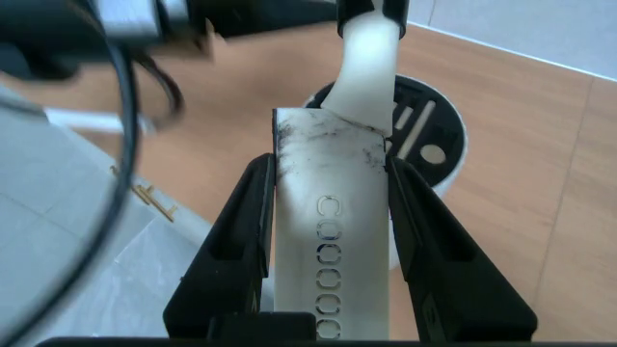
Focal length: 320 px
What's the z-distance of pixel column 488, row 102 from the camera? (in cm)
56.9
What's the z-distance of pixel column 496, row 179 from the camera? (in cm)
47.6
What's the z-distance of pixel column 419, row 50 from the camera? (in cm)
64.9
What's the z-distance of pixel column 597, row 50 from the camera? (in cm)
52.3
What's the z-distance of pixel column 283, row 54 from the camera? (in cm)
71.2
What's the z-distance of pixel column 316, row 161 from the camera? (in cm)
14.6
